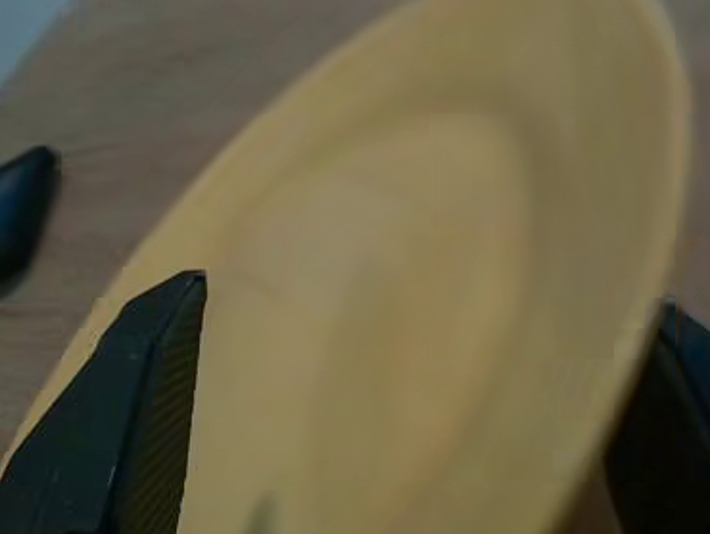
<question>What's the distance to point (442, 402) from the camera position? Tell me briefly.</question>
<answer>The depth is 13.9cm.</answer>
<question>what depth is point (313, 127) at
Tell me briefly.</question>
<answer>Approximately 22.2cm.</answer>
<question>Point (442, 402) from point (344, 102), distance? Tell me briefly.</question>
<answer>approx 10.6cm</answer>
<question>Need depth of point (162, 456) from the camera. Tell me briefly.</question>
<answer>8.3cm from the camera.</answer>
<question>Estimate the true distance between point (421, 419) and point (162, 456). Tell me briefly.</question>
<answer>6.6cm</answer>
